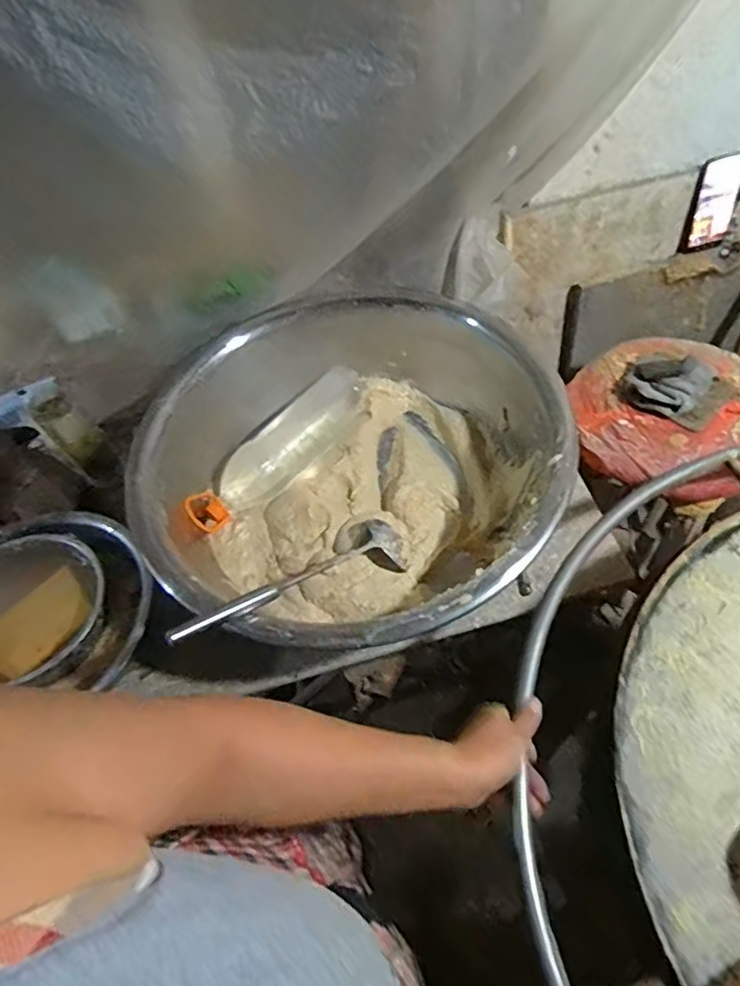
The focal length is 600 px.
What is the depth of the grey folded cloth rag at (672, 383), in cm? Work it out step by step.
Edges: (620, 390), (713, 383)
Physical size ≈ 14.5 cm
Apparent size = √((713 - 620)² + (390 - 383)²) = 93 px
Distance from the camera = focal length · physical size / apparent size = 600 · 14.5 / 93 = 93.5 cm
